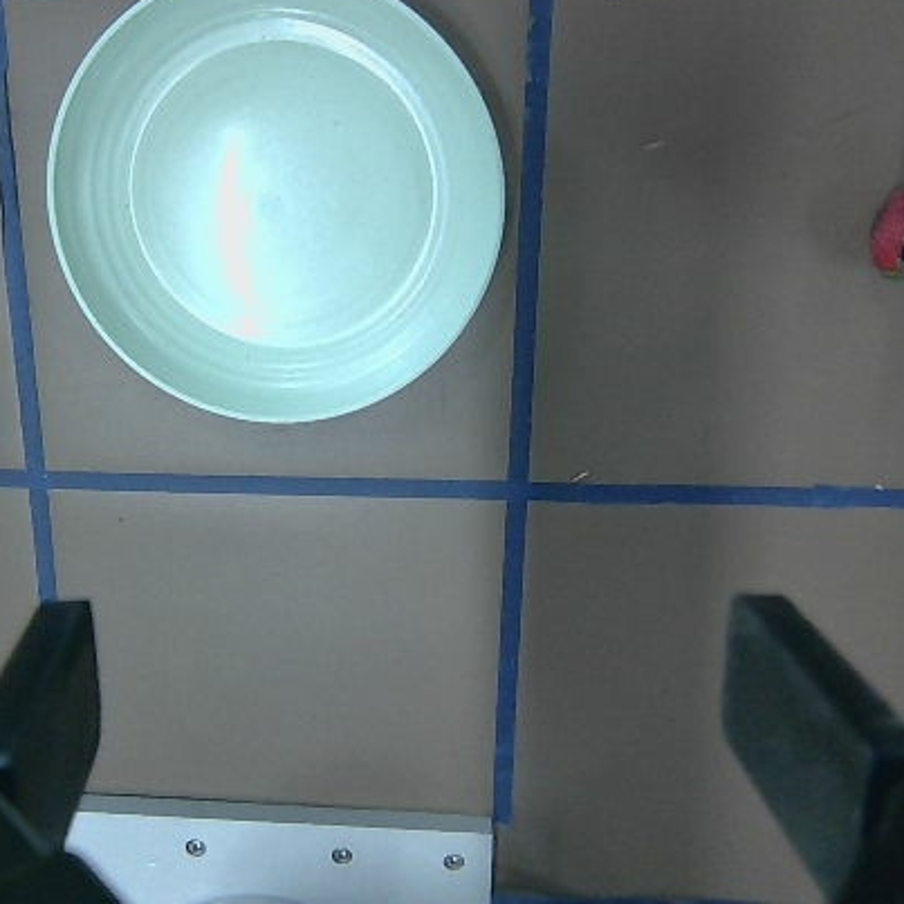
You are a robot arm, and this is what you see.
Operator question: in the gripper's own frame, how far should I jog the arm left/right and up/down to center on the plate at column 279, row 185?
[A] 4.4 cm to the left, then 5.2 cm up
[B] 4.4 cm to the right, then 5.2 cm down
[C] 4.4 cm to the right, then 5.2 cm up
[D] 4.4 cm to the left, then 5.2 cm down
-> [A]
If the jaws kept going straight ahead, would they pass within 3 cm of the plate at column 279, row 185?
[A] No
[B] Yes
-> [A]
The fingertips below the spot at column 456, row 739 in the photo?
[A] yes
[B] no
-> [B]
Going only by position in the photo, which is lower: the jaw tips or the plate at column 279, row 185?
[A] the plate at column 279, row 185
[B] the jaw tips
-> [B]
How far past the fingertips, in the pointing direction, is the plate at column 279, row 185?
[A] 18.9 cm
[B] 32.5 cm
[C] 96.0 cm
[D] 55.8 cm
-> [B]
